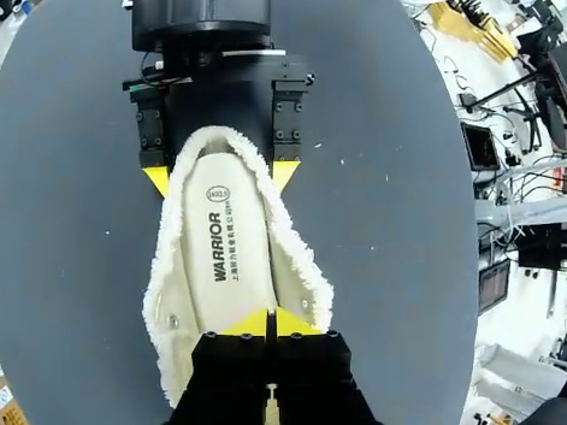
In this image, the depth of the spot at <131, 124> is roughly 19.5 centimeters.
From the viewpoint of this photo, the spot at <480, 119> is 128.1 centimeters away.
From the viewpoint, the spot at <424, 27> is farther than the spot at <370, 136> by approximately 103.2 centimeters.
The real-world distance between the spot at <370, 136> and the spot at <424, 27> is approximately 189.6 centimeters.
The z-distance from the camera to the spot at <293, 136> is 17.3 centimeters.
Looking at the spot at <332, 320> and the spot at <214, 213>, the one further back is the spot at <332, 320>.
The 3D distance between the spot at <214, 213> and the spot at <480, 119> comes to 191.3 centimeters.
